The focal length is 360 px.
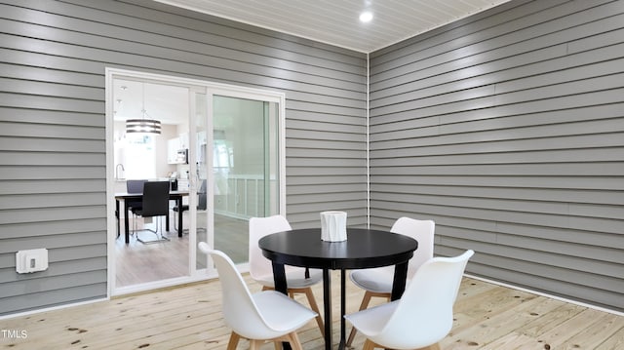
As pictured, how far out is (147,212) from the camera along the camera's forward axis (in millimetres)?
5477

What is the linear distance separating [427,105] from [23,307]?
4.28 metres

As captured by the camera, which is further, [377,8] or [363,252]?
[377,8]

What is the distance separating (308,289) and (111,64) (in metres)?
2.57

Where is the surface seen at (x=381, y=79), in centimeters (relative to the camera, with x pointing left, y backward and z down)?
(-92, -474, -127)

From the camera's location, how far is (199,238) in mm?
3689

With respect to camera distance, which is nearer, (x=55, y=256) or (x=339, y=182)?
(x=55, y=256)

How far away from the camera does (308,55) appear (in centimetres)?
437

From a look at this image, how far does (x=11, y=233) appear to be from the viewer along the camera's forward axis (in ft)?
9.07

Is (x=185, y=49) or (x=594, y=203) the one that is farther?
(x=185, y=49)

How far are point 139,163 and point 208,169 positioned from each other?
7.38 meters

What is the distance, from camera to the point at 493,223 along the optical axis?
11.6 ft

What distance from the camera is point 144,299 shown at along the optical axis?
3154 millimetres

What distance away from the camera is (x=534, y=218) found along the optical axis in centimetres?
323

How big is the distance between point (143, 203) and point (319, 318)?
405cm

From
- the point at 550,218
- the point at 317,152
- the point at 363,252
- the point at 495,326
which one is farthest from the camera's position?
the point at 317,152

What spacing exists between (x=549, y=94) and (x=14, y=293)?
4.69 meters

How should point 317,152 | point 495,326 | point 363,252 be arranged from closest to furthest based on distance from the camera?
point 363,252 < point 495,326 < point 317,152

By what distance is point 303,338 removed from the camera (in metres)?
2.38

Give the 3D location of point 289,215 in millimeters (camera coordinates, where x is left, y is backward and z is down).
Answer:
(272, -4246, 486)

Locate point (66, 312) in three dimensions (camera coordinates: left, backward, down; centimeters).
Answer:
(196, -287, 110)

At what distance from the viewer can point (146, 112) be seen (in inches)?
342

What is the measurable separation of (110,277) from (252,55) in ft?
8.52
